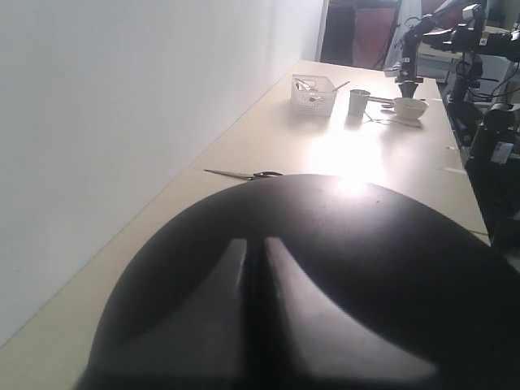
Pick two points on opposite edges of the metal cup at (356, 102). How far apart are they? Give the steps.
Physical size ≈ 8.7 cm
Opposite edges: (353, 117), (360, 90)
Size in the image = √((360 − 353)² + (117 − 90)²) = 28 px
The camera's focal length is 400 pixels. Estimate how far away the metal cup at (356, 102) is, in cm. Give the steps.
Distance = focal length × physical size ÷ size in the image = 400 × 8.7 ÷ 28 = 124.3 cm
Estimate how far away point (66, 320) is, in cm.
53.7
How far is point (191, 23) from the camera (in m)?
0.756
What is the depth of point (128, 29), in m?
0.584
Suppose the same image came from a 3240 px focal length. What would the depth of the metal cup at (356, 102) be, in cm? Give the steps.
Distance = focal length × physical size ÷ size in the image = 3240 × 8.7 ÷ 28 = 1006.7 cm
